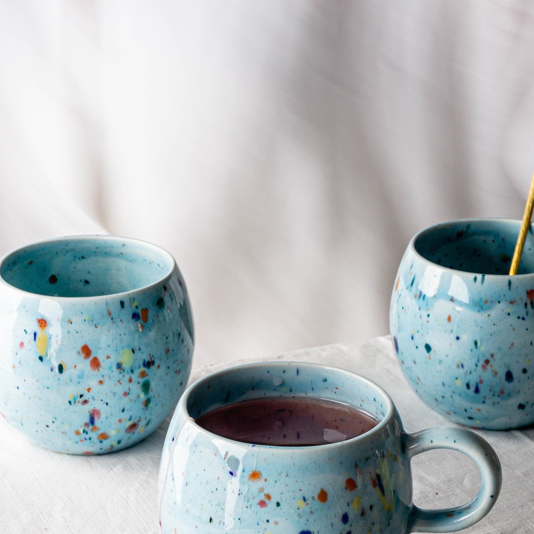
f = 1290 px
**Question:** Measure how far the point at (82, 367) and the gold stirring stick at (527, 217) are from each other.
A: 49 cm
B: 70 cm
C: 34 cm
D: 23 cm
**Answer:** D

**Question:** The gold stirring stick at (527, 217) closer than the blue speckled ceramic mug at (299, 499)?
A: No
B: Yes
**Answer:** A

**Question:** In this picture, how far from the camera is the point at (478, 381)?
A: 200 cm
B: 92 cm
C: 135 cm
D: 62 cm
**Answer:** D

**Question:** Distance of the mug rim at (296, 364) from the lens?
A: 52 cm
B: 107 cm
C: 25 cm
D: 12 cm
**Answer:** A

**Question:** please estimate depth for the point at (341, 380)
A: 76 cm
B: 51 cm
**Answer:** B

**Question:** Tell me if the point at (120, 522) is nearer to the camera than 40 cm.
A: Yes
B: No
**Answer:** B

**Question:** please estimate depth for the point at (82, 367)
A: 58 cm
B: 101 cm
**Answer:** A

**Question:** Can you measure the mug rim at (296, 364) to the blue speckled ceramic mug at (299, 499)?
A: 32 cm
B: 16 cm
C: 8 cm
D: 4 cm
**Answer:** C

